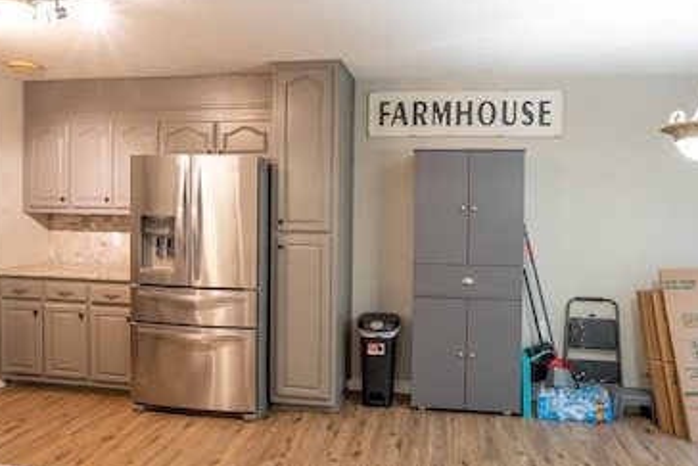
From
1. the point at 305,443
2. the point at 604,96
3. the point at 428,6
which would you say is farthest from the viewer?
the point at 604,96

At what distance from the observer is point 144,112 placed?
4084 millimetres

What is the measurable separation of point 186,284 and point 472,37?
7.98 ft

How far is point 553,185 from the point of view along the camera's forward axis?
13.2ft

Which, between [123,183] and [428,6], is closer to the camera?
[428,6]

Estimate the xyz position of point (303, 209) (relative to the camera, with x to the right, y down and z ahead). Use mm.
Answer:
(-321, -170, 3698)

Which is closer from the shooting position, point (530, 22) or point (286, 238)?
point (530, 22)

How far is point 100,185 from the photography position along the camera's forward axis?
13.7 ft

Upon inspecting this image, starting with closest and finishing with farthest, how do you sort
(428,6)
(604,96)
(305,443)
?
(428,6) < (305,443) < (604,96)

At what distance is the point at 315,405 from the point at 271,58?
2.45 m

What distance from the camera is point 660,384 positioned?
145 inches

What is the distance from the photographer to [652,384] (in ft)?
12.4

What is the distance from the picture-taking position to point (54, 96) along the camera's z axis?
165 inches

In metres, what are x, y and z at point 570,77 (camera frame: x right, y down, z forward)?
(1.67, -1.18, 3.96)

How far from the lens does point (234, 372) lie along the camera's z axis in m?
3.60

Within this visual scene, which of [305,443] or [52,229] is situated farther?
[52,229]

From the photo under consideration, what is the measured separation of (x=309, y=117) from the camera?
3635 millimetres

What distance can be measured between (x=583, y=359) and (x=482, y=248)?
3.87 feet

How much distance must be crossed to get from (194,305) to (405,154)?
195 cm

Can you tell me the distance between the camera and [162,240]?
12.1 feet

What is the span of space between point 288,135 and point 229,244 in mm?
868

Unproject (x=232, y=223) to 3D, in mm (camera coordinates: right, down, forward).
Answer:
(-785, -72, 3525)

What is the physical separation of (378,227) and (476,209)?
0.81 meters
